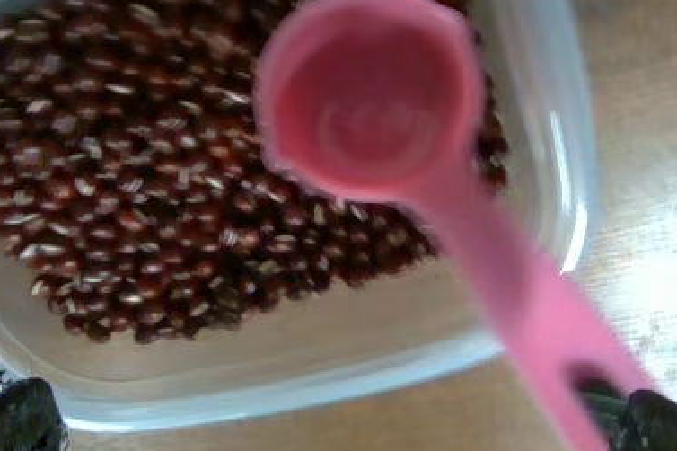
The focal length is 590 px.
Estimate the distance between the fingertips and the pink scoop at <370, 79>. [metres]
0.076 m in a straight line.
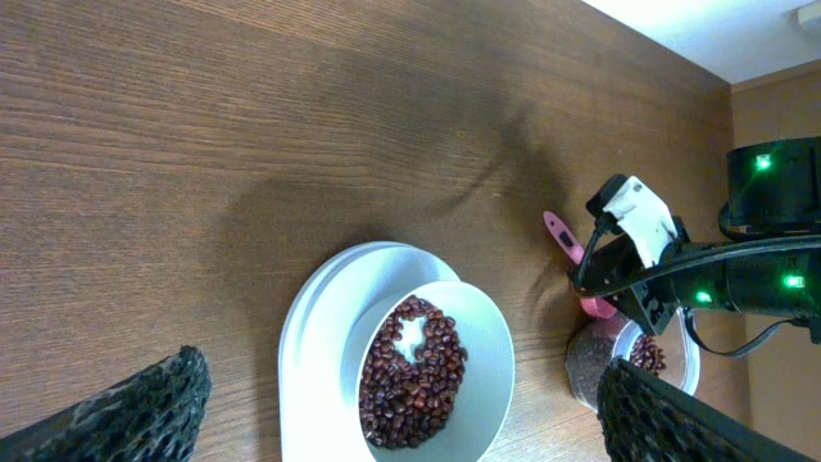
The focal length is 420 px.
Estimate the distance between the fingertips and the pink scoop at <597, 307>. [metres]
0.413 m in a straight line.
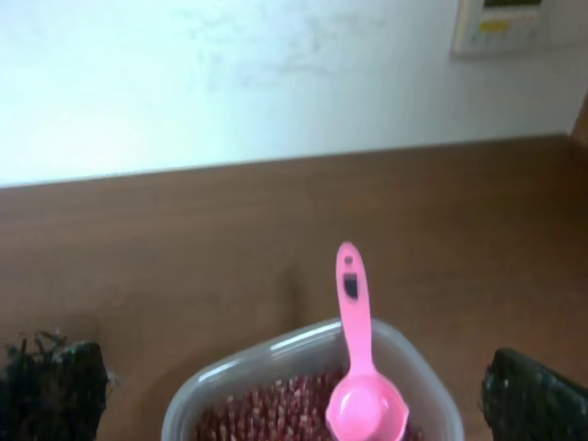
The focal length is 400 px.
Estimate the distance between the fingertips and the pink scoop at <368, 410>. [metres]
0.175 m in a straight line.
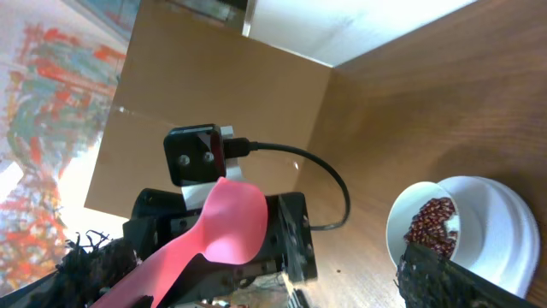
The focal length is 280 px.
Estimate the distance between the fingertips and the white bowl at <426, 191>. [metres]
0.344 m in a straight line.
